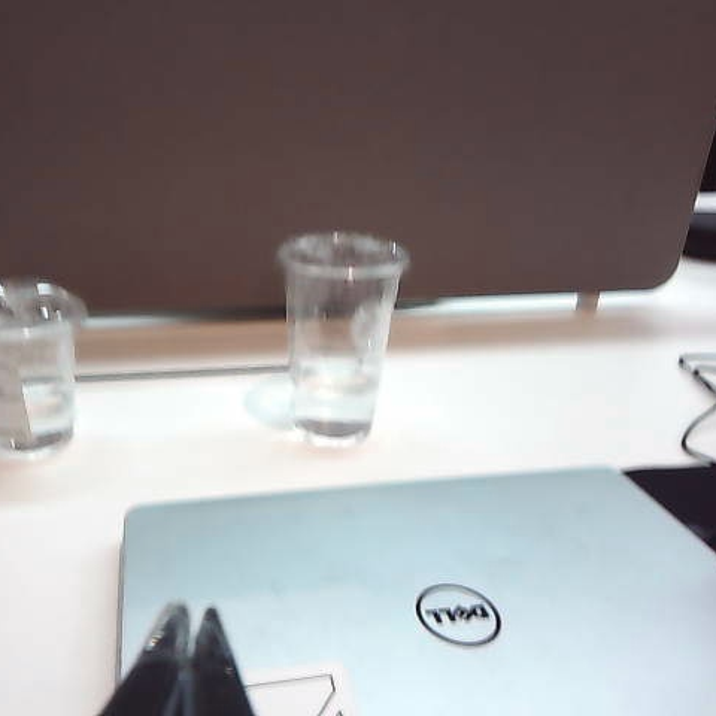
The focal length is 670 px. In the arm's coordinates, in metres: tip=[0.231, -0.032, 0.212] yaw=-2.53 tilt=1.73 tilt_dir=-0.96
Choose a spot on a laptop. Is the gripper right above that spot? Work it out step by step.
Laptop: at (442, 539)
Spot straight below the gripper: below the picture
Error right in the picture ≈ 0.108 m
Error up in the picture ≈ 0.254 m
Picture right, in the arm's axes = (cos(yaw), sin(yaw)) = (cos(-2.53), sin(-2.53)) = (-0.819, -0.574)
Picture up, in the arm's axes = (-sin(yaw), cos(yaw)) = (0.574, -0.819)
Move = error right · picture right + error up · picture up = 0.108 · (-0.819, -0.574) + 0.254 · (0.574, -0.819) = (0.057, -0.270) m
Target = tip + move = (0.231, -0.032) + (0.057, -0.270) = (0.288, -0.302) m
Distance to move = √(0.057² + (-0.270)²) = 0.276 m
Lined up (within 0.02 m)? 0.276 ≥ 0.02, so no
